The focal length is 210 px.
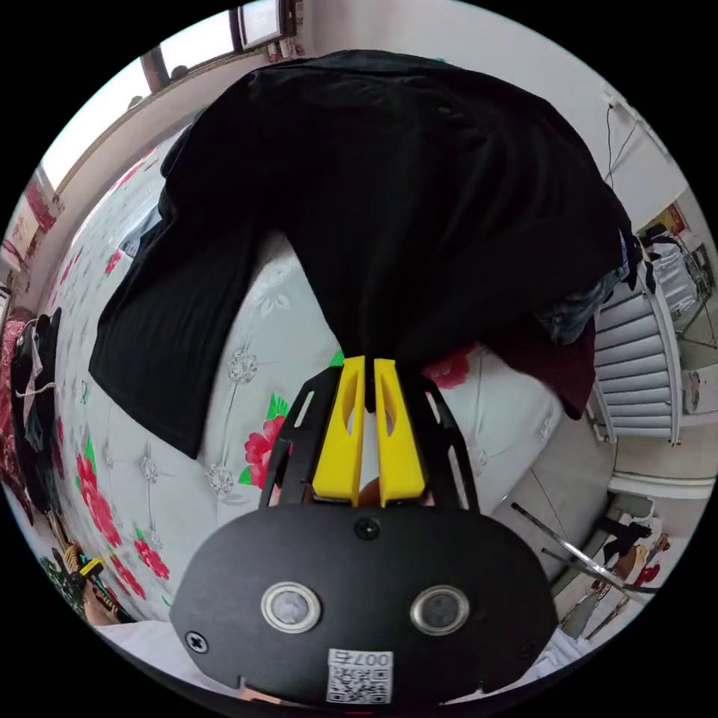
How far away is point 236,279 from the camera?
19.5 centimetres
